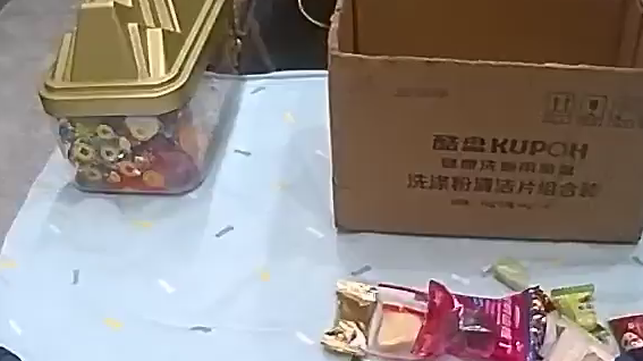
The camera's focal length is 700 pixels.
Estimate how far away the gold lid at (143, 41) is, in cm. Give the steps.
Physical span ≈ 10.5 cm
Edges: (79, 14), (204, 68)
Span in pixels = √((204 - 79)² + (68 - 14)²) = 136 px
Depth = focal length × physical span / span in pixels = 700 × 10.5 / 136 = 54.0 cm
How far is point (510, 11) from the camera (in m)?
0.536
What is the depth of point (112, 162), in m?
0.543
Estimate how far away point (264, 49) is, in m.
0.745
